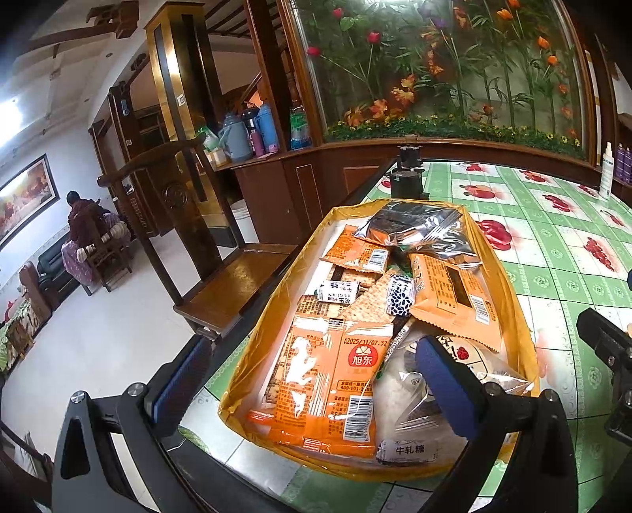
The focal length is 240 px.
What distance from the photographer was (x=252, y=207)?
1720mm

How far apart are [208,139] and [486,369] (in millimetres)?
2061

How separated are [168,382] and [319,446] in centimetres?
9.9

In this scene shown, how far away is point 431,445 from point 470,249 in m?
0.193

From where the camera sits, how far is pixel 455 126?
1.029 metres

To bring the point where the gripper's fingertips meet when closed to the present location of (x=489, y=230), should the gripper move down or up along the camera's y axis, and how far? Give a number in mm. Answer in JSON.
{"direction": "up", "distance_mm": 86}

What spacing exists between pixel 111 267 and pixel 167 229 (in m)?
1.096

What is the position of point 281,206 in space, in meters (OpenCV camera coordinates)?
(-0.225, -0.398, 1.599)

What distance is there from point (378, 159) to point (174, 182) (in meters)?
1.090

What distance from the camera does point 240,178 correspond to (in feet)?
5.267

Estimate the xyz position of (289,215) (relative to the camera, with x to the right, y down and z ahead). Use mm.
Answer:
(-166, -338, 1608)

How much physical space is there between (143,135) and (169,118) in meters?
2.144

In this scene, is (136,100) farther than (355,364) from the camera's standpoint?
Yes

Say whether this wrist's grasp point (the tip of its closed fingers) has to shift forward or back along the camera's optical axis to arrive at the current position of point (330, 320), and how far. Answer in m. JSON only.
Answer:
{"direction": "forward", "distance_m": 0.031}

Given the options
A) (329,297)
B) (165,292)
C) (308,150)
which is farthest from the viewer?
(165,292)

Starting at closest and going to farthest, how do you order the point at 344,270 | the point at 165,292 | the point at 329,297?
the point at 329,297, the point at 344,270, the point at 165,292

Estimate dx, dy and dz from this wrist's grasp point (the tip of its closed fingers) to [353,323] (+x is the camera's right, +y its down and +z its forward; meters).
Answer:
(0.026, 0.004, 0.026)

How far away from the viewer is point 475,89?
840 millimetres

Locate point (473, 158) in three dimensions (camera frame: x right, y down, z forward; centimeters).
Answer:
(86.3, -58.1, 101.6)

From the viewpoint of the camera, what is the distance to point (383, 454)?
9.9 cm

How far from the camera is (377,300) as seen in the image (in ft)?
0.601

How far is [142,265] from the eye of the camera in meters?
2.447

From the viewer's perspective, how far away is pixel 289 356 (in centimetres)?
15.4

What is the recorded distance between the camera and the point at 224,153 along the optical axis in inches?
63.30

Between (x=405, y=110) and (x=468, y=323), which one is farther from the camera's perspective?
(x=405, y=110)

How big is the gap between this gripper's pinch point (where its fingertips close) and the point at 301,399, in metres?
0.049

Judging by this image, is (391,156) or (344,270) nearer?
(344,270)
